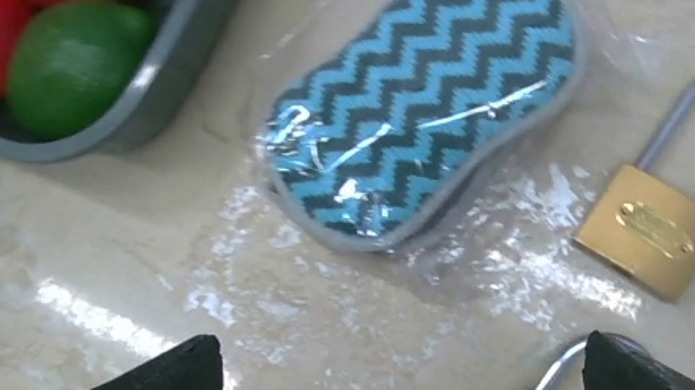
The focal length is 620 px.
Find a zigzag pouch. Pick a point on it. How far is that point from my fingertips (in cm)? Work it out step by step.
Where the fingertips would meet: pixel (401, 348), depth ~ 14.9 cm
Zigzag pouch: pixel (383, 144), depth ~ 26.4 cm
Forward = object depth - fingertip depth = 26.4 - 14.9 = 11.5 cm
Right of the fingertips ~ -0.9 cm
Down from the fingertips ~ -7.2 cm
Total distance = sqrt(forward**2 + right**2 + down**2) = sqrt(11.5**2 + (-0.9)**2 + (-7.2)**2) = 13.6 cm
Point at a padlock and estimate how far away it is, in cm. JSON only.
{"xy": [649, 231], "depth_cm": 29.0}
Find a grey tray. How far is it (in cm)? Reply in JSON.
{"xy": [182, 46], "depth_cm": 28.6}
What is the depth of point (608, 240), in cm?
29.3
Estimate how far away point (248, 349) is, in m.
0.33
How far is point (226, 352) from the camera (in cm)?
32.9
